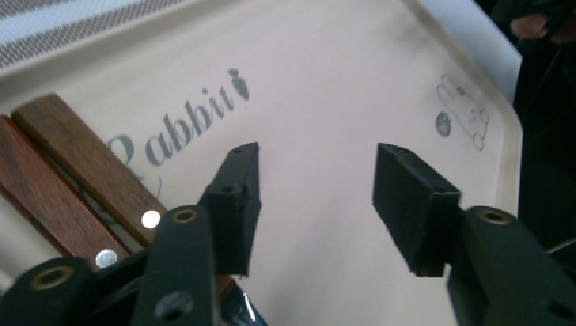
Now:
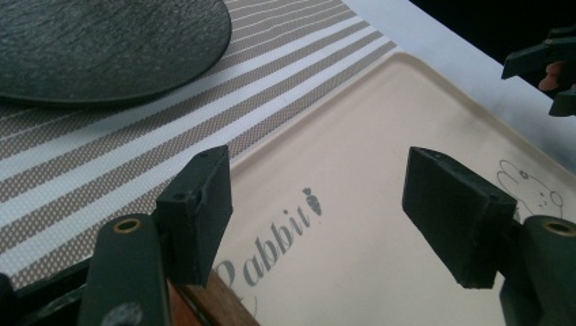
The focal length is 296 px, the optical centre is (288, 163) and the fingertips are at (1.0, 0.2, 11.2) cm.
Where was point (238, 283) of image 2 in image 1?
[137, 161]
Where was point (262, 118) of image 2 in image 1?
out of view
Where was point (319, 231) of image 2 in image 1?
[245, 116]
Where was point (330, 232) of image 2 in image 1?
[258, 121]
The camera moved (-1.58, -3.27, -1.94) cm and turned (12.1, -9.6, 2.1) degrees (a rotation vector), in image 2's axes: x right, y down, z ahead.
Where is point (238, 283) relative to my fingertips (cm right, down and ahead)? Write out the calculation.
Match in image 1: (137, 161)
Lens distortion: small
With the camera's turn undone = (137, 161) rotated by (-12.1, 9.6, -2.1) degrees = (194, 227)
Parallax in y = 227 - 283 = -56 px
Pixels from centre = 227 - 163 = 64 px
Depth = (focal length · move down - pixels from centre · move ahead) / parallax = (296 · (-3.27) - 64 · (-1.94)) / (-56) = (-967.92 - (-124.16)) / (-56) = -843.76 / (-56) = 15.1 cm
Right of the camera = (x - centre x) · depth / focal length = (238 - 288) · 15.1 / 296 = -2.6 cm
Down from the camera = (y - centre y) · depth / focal length = (283 - 163) · 15.1 / 296 = 6.1 cm
From the fingertips = (right, down, depth) - fingertips = (-2.6, 6.1, 15.1) - (1.0, 0.2, 11.2) = (-3.6, 5.9, 3.9) cm
Between the fingers? no
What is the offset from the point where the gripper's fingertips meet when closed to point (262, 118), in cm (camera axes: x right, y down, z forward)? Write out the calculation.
Match in image 1: out of view, so can't triangulate
Depth ≈ 22.5 cm
Right of the camera = (x - centre x) · depth / focal length = (262 - 288) · 22.5 / 296 = -2.0 cm
Down from the camera = (y - centre y) · depth / focal length = (118 - 163) · 22.5 / 296 = -3.4 cm
From the fingertips = (right, down, depth) - fingertips = (-2.0, -3.4, 22.5) - (1.0, 0.2, 11.2) = (-3.0, -3.6, 11.3) cm
Between the fingers? no
